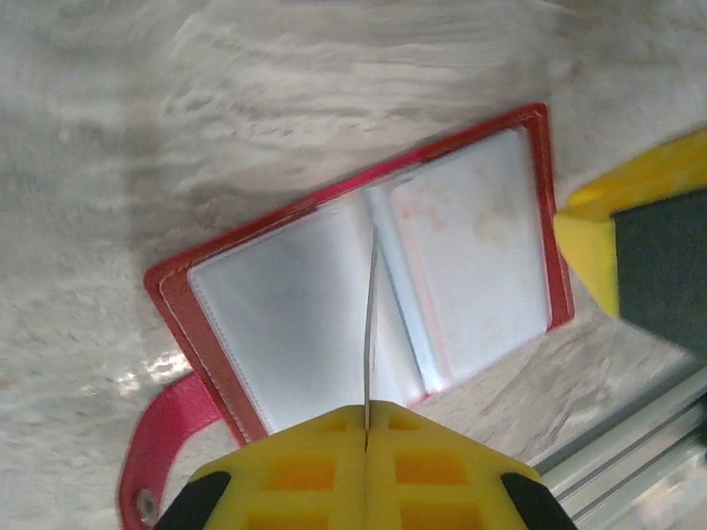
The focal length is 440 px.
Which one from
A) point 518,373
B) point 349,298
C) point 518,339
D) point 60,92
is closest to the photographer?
point 60,92

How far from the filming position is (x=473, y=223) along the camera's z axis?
0.545ft

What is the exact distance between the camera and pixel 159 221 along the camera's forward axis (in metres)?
0.129

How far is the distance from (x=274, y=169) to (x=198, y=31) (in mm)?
43

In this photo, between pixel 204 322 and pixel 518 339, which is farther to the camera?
pixel 518 339

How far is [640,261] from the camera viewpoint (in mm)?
121

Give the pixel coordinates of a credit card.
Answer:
(370, 320)

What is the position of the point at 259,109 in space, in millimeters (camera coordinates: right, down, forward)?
(-30, -47, 131)

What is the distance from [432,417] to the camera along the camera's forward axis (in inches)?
7.94

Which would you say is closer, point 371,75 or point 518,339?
point 371,75

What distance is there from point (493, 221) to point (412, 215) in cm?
3.6

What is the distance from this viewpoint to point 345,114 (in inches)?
5.61

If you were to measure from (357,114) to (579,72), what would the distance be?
10.2cm

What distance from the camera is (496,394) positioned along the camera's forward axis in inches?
8.49

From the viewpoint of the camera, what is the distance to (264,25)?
12.5 centimetres

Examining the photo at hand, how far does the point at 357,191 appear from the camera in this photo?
148mm

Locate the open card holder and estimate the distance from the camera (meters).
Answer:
(276, 298), 0.144 meters

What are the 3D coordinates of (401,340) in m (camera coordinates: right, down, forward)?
(0.017, 0.029, 0.169)

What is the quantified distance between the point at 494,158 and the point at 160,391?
14.4cm
